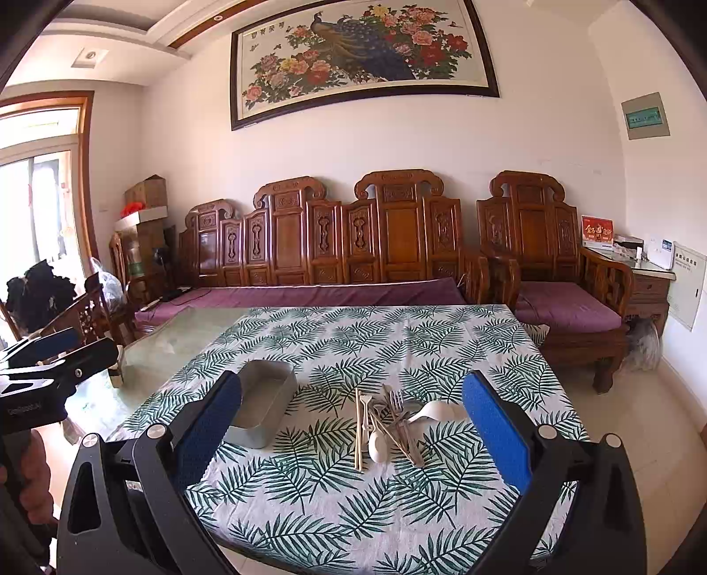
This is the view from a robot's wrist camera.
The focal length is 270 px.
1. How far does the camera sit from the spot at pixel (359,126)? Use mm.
The depth is 1425 mm.
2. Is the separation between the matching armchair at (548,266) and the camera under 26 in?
no
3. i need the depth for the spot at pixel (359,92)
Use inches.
It's about 52.1 in away.
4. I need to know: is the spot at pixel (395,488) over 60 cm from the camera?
no
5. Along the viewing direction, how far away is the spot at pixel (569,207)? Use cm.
About 120.7 cm.
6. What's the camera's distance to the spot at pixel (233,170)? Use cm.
It's 168.6 cm away.
